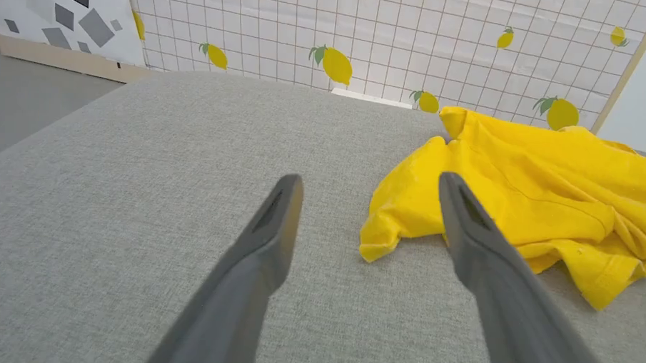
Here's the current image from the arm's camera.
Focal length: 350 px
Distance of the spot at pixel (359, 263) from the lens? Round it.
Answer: 21 centimetres
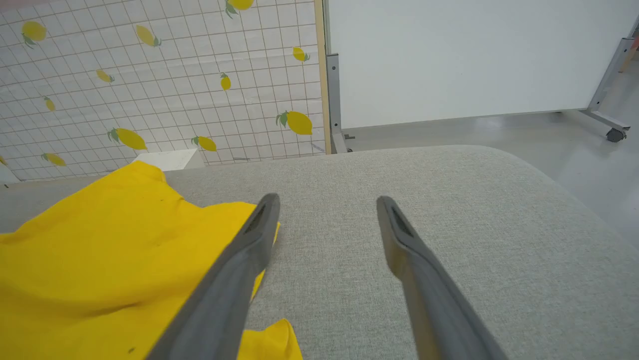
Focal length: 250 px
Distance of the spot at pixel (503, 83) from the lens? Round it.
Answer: 91 centimetres
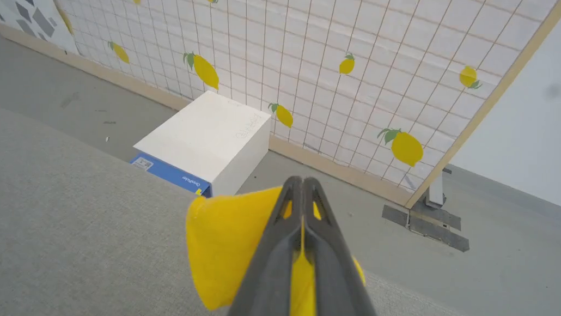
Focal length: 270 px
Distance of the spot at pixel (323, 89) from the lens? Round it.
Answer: 64 centimetres
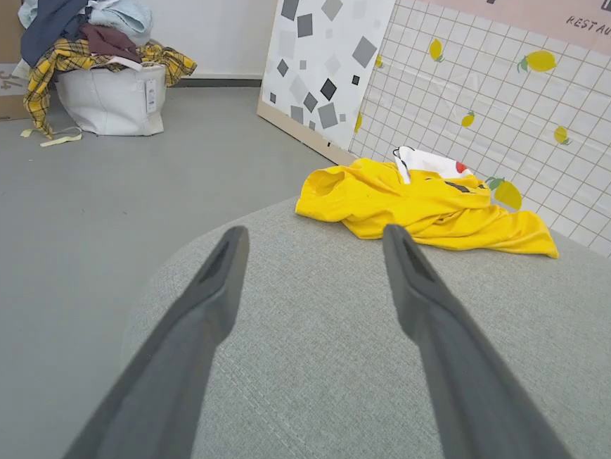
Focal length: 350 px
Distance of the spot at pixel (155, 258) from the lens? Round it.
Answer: 80 centimetres
